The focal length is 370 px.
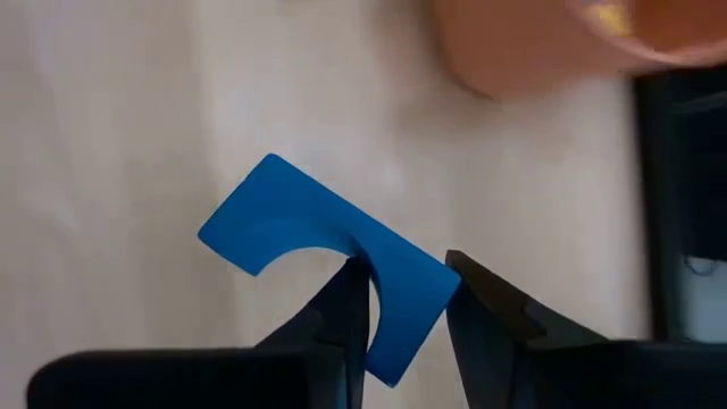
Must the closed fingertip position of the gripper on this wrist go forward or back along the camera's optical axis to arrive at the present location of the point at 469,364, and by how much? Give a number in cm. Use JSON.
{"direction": "back", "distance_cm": 3.5}

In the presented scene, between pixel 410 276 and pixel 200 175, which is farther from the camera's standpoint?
pixel 200 175

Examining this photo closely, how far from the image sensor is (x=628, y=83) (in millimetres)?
276

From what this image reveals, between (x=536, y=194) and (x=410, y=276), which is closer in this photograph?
(x=410, y=276)

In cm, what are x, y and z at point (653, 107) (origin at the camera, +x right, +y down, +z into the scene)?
(20.7, -7.2, 26.3)

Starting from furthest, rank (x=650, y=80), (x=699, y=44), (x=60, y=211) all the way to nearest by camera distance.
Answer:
(x=650, y=80)
(x=699, y=44)
(x=60, y=211)

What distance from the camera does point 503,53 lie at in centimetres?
17.9

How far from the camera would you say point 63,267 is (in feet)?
0.612

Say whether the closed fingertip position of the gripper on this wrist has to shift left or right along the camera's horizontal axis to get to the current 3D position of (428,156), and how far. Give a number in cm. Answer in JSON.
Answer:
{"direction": "right", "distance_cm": 2.9}

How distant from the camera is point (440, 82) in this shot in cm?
23.8

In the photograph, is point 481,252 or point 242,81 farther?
point 481,252

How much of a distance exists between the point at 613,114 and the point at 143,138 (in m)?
0.317

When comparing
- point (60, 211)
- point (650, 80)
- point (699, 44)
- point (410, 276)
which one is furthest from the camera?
point (650, 80)

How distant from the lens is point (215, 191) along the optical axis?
205 mm

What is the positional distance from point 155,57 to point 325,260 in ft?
0.477

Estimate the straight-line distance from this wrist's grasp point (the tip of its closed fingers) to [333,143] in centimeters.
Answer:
12.9

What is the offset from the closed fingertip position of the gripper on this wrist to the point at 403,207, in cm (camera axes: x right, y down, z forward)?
(1.2, -1.8, 12.5)

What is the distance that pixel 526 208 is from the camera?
25.8 centimetres

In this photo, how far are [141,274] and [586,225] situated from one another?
0.967ft

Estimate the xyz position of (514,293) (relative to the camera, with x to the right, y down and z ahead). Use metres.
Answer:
(0.031, 0.018, 0.078)

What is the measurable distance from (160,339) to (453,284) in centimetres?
18.3

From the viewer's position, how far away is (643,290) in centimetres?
28.6

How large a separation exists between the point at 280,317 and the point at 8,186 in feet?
0.494

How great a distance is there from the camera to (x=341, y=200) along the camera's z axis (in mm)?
90

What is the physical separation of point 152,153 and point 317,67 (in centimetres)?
10.3

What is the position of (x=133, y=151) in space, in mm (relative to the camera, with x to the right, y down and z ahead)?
(-124, -29, 194)

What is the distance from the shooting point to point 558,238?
0.265m
